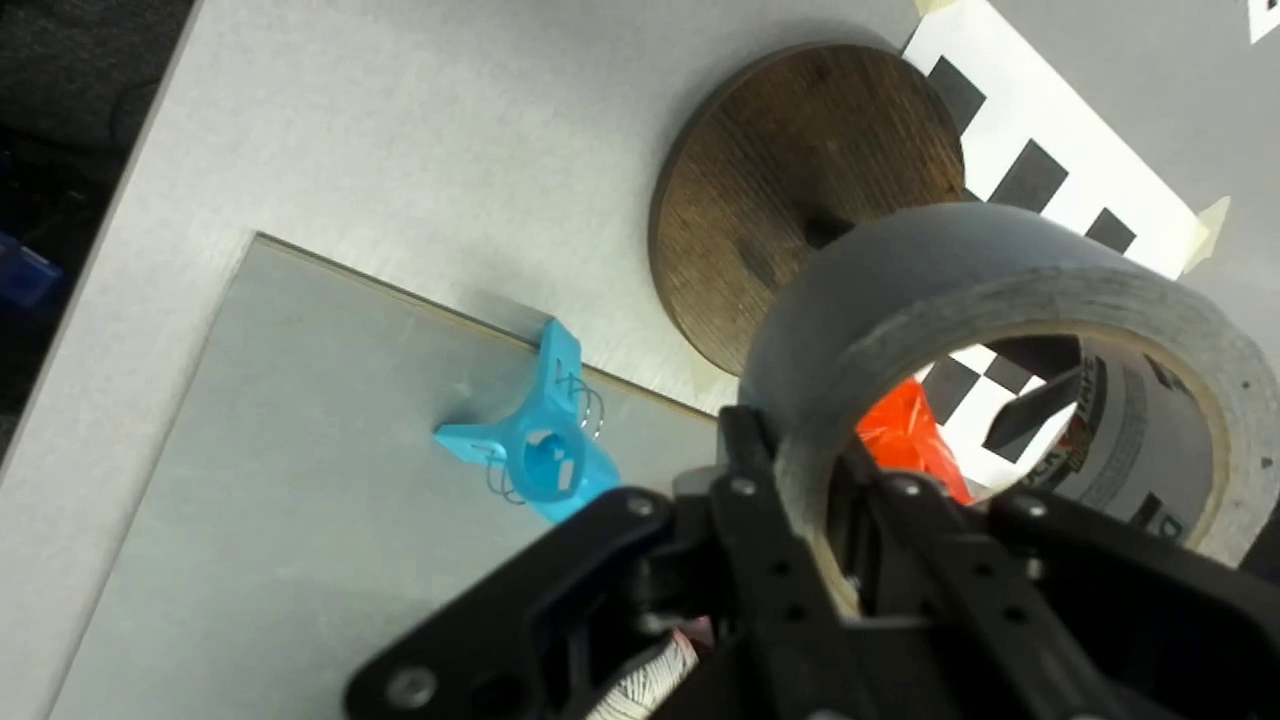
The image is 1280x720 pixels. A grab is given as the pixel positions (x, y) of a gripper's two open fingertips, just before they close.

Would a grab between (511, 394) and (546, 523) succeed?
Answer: Yes

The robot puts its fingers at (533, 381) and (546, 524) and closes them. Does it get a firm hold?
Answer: Yes

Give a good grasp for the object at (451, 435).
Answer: [[485, 504], [612, 394]]

